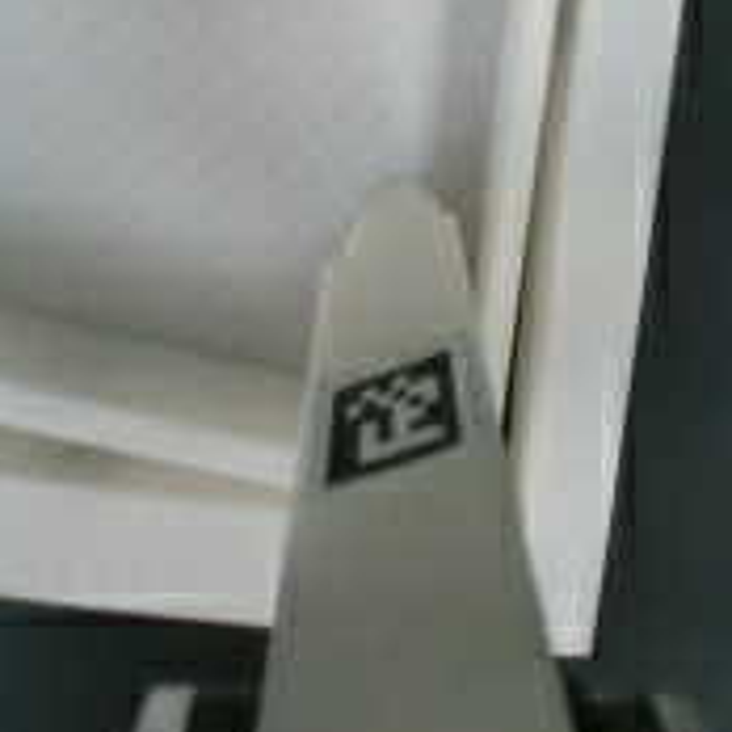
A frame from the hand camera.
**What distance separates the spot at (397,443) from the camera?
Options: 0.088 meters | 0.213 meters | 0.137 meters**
0.088 meters

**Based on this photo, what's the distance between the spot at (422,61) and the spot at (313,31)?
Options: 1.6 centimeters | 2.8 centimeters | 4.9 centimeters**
2.8 centimeters

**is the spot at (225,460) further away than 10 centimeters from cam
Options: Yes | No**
Yes

